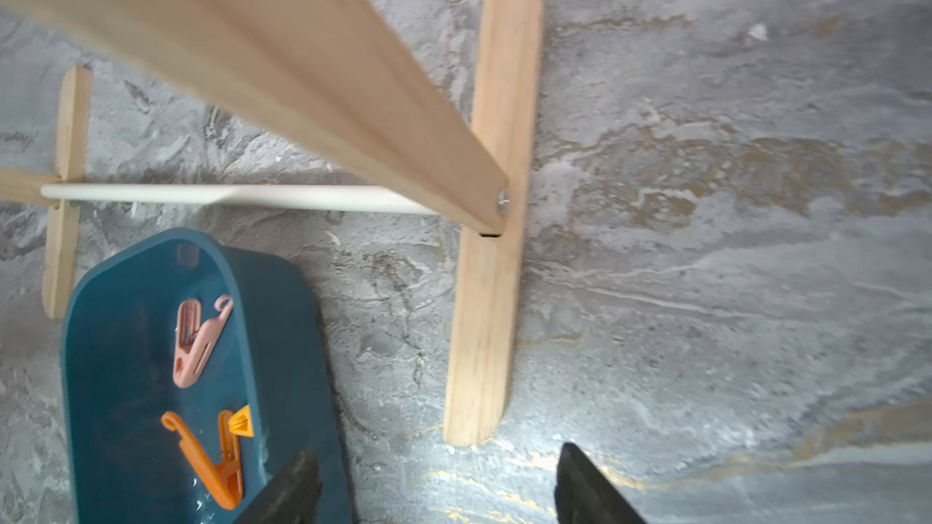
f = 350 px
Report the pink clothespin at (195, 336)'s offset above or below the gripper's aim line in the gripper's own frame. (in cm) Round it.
Move the gripper 7 cm down.
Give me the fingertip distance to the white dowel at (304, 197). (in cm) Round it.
18 cm in a straight line.
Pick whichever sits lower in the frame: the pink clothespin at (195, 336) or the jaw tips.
In the frame, the jaw tips appear lower than the pink clothespin at (195, 336).
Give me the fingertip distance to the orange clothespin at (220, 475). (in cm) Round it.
22 cm in a straight line.
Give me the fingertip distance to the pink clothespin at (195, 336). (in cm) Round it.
25 cm in a straight line.
